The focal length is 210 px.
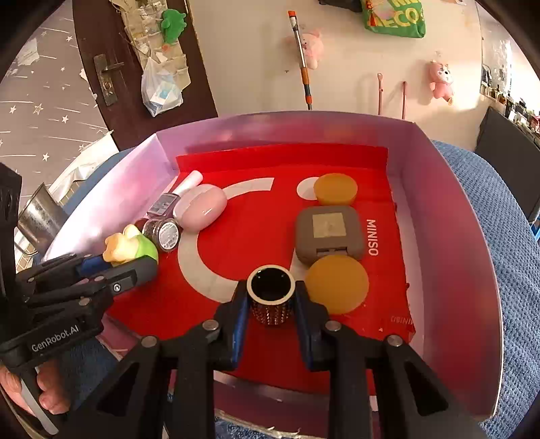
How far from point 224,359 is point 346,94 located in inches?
50.23

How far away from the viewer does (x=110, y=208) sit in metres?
0.189

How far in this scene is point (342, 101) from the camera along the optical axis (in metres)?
0.961

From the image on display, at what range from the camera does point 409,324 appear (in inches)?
3.92

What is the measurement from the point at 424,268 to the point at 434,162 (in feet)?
0.255

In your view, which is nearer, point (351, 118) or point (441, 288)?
point (441, 288)

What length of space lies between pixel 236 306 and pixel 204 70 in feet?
4.872

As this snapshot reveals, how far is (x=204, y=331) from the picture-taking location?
0.240ft

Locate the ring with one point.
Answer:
[270,297]

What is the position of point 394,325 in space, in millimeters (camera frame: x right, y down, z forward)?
(77, 56, 103)

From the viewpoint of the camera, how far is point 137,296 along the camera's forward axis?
148 millimetres

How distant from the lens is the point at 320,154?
0.651 ft

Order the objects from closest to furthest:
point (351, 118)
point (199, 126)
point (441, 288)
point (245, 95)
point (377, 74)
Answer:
1. point (441, 288)
2. point (351, 118)
3. point (199, 126)
4. point (377, 74)
5. point (245, 95)

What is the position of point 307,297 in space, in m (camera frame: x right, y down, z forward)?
(0.019, 0.032, 0.101)

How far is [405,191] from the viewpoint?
0.547ft

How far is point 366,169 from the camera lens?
19.2 centimetres

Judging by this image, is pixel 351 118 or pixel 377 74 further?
pixel 377 74

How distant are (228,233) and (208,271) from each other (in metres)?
0.040
